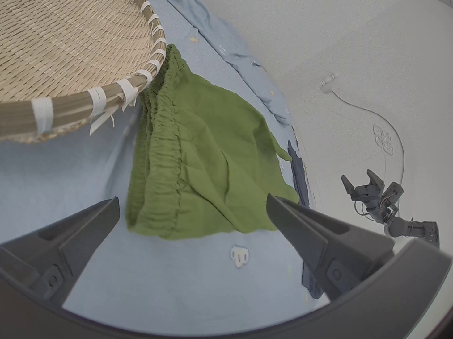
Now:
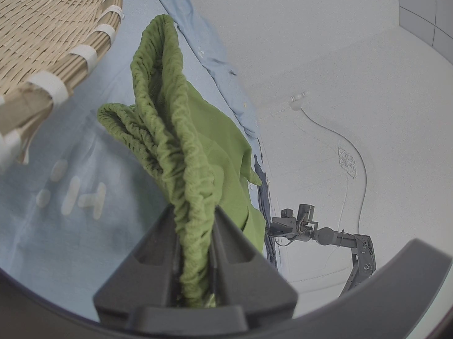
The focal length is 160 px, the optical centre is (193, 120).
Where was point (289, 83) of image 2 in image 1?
[317, 67]
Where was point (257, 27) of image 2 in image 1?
[276, 16]
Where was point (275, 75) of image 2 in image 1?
[303, 61]
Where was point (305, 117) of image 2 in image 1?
[337, 99]
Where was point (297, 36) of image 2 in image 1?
[317, 19]
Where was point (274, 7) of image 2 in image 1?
out of view
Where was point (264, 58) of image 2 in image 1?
[288, 46]
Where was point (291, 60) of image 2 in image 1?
[316, 43]
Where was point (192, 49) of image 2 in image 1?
[214, 48]
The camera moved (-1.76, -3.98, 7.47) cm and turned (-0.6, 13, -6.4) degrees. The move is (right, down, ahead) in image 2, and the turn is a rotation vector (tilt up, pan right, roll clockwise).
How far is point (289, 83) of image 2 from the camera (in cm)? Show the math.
Same point in image 1: (317, 67)
Lens distortion: too large to triangulate
Estimated depth ≈ 145.7 cm
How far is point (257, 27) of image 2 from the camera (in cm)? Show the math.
Same point in image 1: (276, 16)
Lens distortion: too large to triangulate
Estimated depth ≈ 135.2 cm
